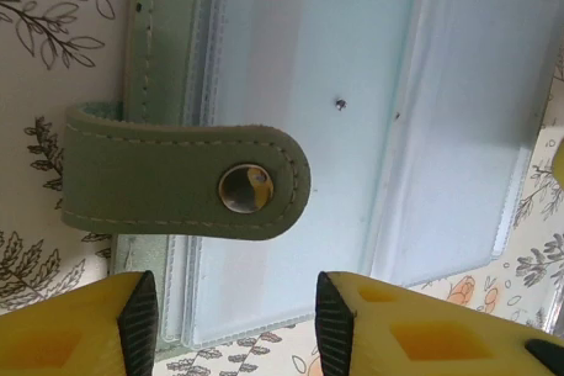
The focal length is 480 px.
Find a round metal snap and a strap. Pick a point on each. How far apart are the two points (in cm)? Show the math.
Round metal snap: pixel (244, 185), depth ≈ 8.4 cm
Strap: pixel (134, 178), depth ≈ 8.3 cm
Gap in the image plane ≈ 1.9 cm
Depth gap = 8.4 - 8.3 = 0.1 cm
Total distance = √(gap in the image plane² + depth gap²) = √(1.9² + 0.1²) = 1.9 cm
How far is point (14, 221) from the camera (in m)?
0.09
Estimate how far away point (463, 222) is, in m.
0.16
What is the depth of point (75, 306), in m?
0.08
